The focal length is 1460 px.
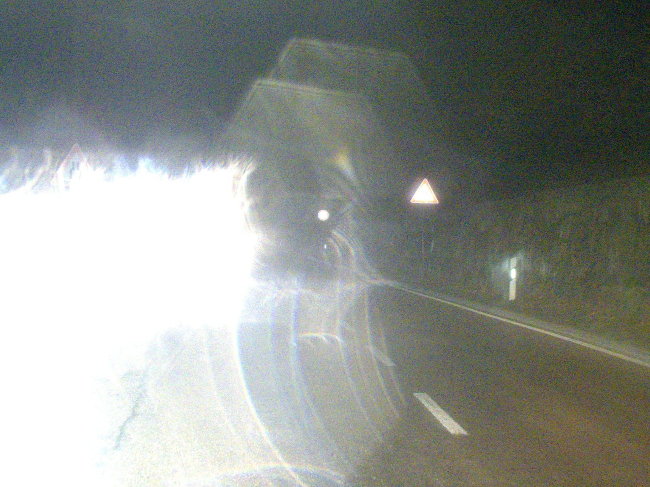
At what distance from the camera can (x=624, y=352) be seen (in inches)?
757

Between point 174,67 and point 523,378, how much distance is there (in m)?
11.5

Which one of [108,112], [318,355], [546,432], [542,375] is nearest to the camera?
[546,432]

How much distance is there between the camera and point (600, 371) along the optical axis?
54.6ft

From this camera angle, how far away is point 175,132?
25347mm

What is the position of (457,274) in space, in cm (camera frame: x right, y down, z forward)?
(395, 92, 4350)

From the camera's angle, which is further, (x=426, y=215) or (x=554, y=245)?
(x=426, y=215)

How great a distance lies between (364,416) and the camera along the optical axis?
12.5m

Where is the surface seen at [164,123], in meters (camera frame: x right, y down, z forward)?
(-2.80, -2.08, 25.36)

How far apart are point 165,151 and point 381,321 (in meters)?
19.3

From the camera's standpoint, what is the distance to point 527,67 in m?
46.8

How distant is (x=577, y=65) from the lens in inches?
1576

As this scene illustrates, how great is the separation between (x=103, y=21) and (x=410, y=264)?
2031 cm

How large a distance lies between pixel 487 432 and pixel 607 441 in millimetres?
936

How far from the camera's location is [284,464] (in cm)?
992

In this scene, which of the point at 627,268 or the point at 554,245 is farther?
the point at 554,245

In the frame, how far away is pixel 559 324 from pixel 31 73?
990 cm

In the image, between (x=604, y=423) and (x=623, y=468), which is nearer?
(x=623, y=468)

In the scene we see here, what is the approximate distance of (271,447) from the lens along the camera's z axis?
1066 cm

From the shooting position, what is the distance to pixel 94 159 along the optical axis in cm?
2523

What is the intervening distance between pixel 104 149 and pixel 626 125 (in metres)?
17.7

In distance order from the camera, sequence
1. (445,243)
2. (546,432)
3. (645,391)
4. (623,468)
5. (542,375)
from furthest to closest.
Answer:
(445,243) → (542,375) → (645,391) → (546,432) → (623,468)

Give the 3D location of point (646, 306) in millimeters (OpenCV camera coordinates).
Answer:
(4909, 962, 22240)
